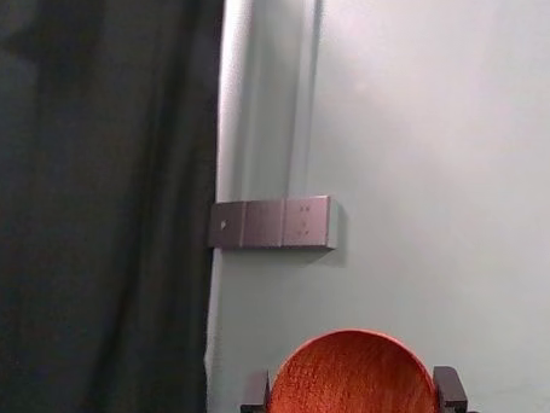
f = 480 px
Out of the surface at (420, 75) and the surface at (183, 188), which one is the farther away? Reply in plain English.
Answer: Seen from the camera, of the surface at (420, 75) and the surface at (183, 188) the further one is the surface at (183, 188).
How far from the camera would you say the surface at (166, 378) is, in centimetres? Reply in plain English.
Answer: The depth of the surface at (166, 378) is 85 centimeters.
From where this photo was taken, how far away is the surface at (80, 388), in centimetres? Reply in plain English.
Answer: From where the picture was taken, the surface at (80, 388) is about 79 centimeters away.
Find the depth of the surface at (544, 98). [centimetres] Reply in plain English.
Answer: The surface at (544, 98) sits 65 centimeters from the camera.
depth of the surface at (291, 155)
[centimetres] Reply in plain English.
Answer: The surface at (291, 155) sits 88 centimeters from the camera.
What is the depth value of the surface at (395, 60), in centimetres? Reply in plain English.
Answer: The distance between the lens and the surface at (395, 60) is 80 centimeters.
